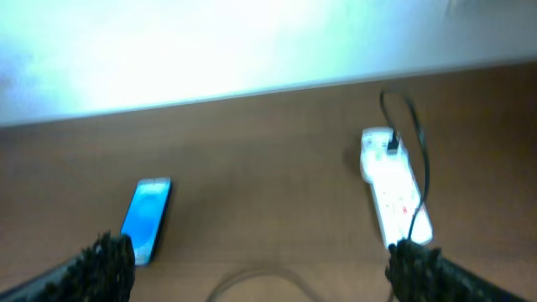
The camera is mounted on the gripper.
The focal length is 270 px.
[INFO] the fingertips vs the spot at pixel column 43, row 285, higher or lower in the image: higher
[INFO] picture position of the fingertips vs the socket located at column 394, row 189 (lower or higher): lower
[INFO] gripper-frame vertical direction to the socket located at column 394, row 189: down
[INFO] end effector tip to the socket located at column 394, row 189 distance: 38.8 centimeters
